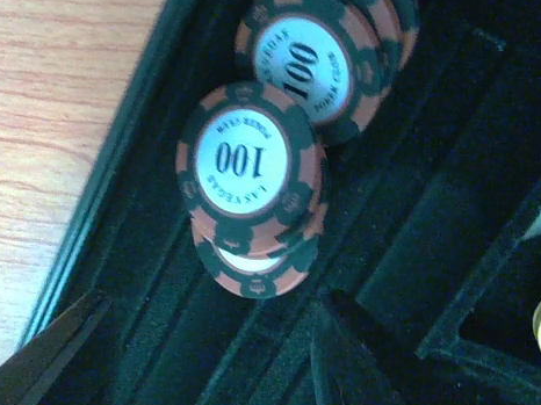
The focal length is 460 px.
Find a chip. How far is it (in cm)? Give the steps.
Location: (305, 42)
Edges: (256, 0), (376, 108)
Size in pixels = sqrt((376 - 256)^2 + (108 - 0)^2) = 161 px
Real size ≈ 3.8 cm
Depth = focal length * real size / size in pixels = 460 * 3.8 / 161 = 10.9 cm
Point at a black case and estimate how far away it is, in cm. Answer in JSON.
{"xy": [470, 142], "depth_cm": 11.9}
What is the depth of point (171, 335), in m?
0.15
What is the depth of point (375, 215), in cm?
13.0
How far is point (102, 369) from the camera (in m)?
0.08
